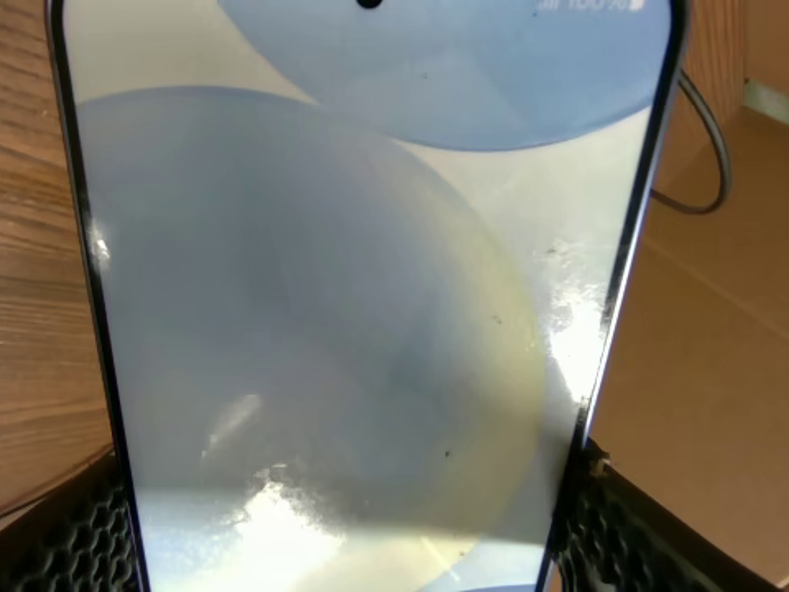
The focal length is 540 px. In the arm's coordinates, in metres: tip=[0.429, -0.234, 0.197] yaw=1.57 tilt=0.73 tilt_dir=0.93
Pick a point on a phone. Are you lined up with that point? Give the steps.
Phone: pixel (364, 163)
Spot straight below the gripper: (318, 485)
Offset right in the image ≈ 0.018 m
Offset up in the image ≈ 0.052 m
Image right, in the arm's axes = (cos(yaw), sin(yaw)) = (cos(1.57), sin(1.57)) = (0.001, 1.000)
Image up, in the arm's axes = (-sin(yaw), cos(yaw)) = (-1.000, 0.001)
Move = offset right * image right + offset up * image up = 0.018 * (0.001, 1.000) + 0.052 * (-1.000, 0.001) = (-0.052, 0.018) m
Target = tip + move = (0.429, -0.234) + (-0.052, 0.018) = (0.377, -0.216) m
Distance to move = sqrt((-0.052)^2 + 0.018^2) = 0.055 m
Lined up (within 0.02 m)? 0.055 >= 0.02, so no
